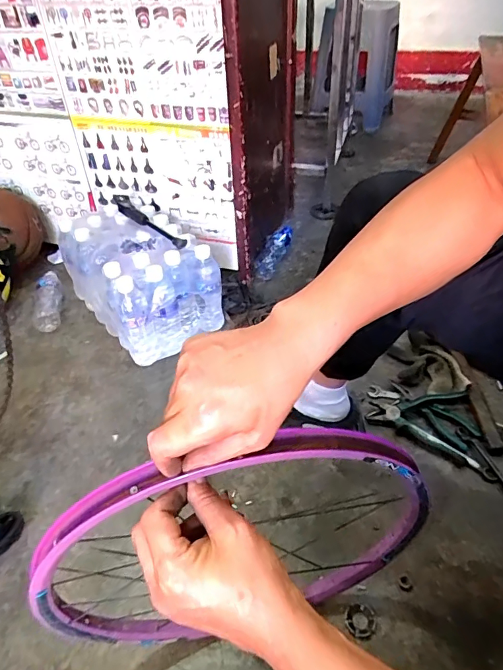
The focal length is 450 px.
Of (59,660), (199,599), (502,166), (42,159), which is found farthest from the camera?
(42,159)

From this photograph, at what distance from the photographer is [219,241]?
119.1 cm

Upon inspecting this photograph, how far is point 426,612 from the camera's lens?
0.62 metres

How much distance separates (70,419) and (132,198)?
1.903ft

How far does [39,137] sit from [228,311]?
0.65m

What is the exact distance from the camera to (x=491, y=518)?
724mm

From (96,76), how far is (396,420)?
3.169ft

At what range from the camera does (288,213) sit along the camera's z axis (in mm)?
1467

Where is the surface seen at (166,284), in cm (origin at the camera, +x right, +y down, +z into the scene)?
(-17.6, -10.4, 92.5)

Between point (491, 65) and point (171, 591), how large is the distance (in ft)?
5.42

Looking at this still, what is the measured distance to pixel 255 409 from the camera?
0.31 meters

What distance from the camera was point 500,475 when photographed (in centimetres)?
76.9

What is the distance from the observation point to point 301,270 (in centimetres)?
129.0

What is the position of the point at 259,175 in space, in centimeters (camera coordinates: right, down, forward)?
(1.9, -41.0, 114.9)

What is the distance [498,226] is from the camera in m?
0.37

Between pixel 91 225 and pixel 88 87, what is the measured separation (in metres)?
0.30

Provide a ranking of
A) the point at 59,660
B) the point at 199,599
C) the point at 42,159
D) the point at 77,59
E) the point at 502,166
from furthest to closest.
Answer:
1. the point at 42,159
2. the point at 77,59
3. the point at 59,660
4. the point at 502,166
5. the point at 199,599

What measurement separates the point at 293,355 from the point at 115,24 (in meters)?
0.90

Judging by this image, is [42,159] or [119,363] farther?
[42,159]

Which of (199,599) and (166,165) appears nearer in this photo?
(199,599)

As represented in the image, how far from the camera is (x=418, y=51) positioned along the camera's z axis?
2237 millimetres

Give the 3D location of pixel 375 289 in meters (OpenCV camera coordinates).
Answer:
(0.095, -0.035, 0.344)

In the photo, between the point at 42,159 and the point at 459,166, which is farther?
the point at 42,159
